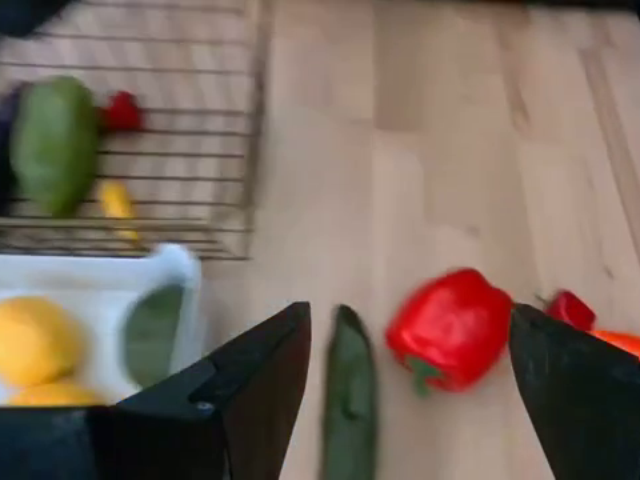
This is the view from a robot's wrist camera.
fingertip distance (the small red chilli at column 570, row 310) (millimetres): 263
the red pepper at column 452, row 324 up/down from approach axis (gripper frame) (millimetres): 86 down
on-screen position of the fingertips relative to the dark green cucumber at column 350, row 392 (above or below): above
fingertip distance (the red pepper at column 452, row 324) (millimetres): 171
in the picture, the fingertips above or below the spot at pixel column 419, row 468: above
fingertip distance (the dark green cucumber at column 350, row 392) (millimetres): 195
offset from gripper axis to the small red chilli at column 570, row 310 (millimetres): 138 right, then 105 down
